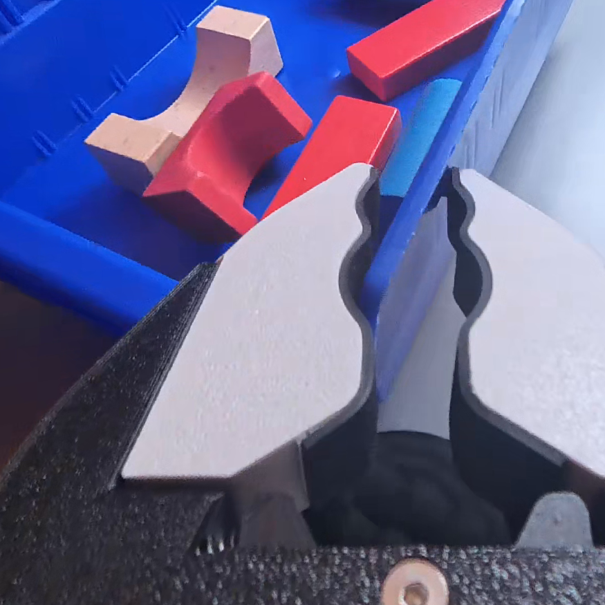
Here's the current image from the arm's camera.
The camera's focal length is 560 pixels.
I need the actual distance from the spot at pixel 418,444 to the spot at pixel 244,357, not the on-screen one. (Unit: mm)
124 mm
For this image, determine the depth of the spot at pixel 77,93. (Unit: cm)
26.6 cm
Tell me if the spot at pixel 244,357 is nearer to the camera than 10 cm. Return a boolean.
True
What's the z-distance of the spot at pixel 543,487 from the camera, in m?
0.067 m
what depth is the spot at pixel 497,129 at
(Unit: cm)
17.1 cm
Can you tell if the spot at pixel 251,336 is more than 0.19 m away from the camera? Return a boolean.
False
